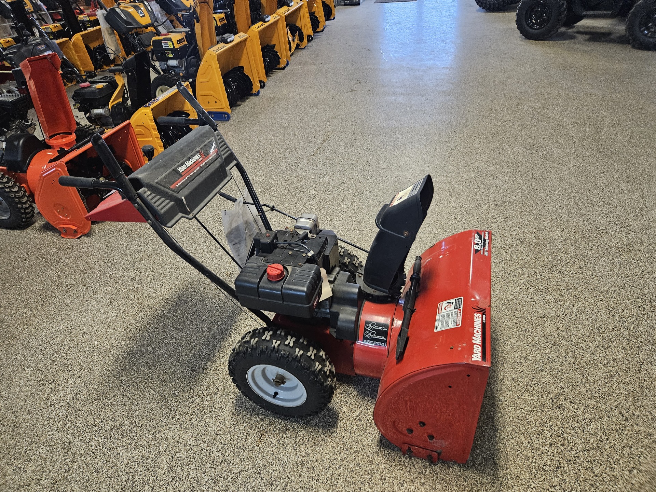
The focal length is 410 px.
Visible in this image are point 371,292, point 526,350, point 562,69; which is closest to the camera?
point 371,292

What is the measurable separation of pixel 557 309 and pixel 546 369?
1.22ft

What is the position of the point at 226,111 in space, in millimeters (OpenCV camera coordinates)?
(-1055, -1399, 4219)

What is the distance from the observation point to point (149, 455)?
4.78 ft

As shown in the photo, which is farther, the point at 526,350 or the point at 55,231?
the point at 55,231

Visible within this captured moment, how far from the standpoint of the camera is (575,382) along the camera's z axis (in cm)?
160

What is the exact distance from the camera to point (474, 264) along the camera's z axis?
129cm

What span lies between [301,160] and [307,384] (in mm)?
2370

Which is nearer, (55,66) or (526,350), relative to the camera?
(526,350)

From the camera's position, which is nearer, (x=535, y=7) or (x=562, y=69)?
(x=562, y=69)

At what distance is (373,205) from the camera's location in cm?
275

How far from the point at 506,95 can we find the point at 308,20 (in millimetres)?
4163

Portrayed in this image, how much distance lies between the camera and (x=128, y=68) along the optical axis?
10.1 ft

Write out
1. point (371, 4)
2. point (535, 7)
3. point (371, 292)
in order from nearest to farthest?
point (371, 292), point (535, 7), point (371, 4)

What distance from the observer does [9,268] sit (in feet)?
7.97

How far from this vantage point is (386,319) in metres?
1.37

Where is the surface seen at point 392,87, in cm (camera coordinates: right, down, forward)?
(77, -191, 490)

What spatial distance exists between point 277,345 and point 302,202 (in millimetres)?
1602

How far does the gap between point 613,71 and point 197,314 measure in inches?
212

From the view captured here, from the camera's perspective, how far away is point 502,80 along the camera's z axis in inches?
188

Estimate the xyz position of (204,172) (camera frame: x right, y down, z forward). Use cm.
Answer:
(-41, -24, 134)

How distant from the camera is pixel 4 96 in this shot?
2799mm

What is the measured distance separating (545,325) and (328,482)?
46.3 inches
